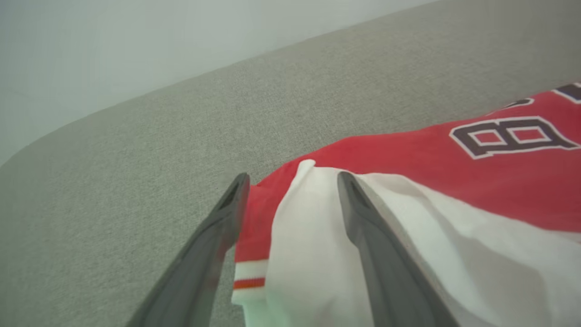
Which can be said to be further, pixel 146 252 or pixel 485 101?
pixel 485 101

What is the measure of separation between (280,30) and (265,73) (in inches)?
9.33

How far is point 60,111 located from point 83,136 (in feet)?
0.861

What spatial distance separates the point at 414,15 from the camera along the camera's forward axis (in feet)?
0.935

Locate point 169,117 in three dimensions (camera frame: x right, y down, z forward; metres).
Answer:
(-0.128, -0.058, 0.230)

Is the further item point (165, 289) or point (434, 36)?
point (434, 36)

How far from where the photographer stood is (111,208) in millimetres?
169

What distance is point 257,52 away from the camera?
435 millimetres

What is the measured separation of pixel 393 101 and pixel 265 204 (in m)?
0.143

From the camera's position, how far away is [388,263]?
0.065 m

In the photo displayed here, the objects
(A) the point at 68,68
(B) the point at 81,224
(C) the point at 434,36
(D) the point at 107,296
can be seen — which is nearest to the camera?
(D) the point at 107,296

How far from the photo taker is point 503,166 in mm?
122

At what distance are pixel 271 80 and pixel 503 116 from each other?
0.647 feet

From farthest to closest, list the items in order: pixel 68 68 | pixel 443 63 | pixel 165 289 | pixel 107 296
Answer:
pixel 68 68, pixel 443 63, pixel 107 296, pixel 165 289

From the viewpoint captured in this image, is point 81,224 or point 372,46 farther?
point 372,46

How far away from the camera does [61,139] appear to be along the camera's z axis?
0.258 meters

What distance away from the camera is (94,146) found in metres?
0.228

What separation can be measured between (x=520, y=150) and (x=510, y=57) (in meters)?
0.139

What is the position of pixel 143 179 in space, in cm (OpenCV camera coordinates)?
(-12.4, 0.6, 18.1)

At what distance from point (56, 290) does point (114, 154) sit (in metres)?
0.123

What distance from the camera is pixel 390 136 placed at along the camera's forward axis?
0.478ft

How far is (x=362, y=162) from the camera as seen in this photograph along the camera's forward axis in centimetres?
13.4

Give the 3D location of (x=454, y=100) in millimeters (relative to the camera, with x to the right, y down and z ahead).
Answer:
(132, -58, 174)
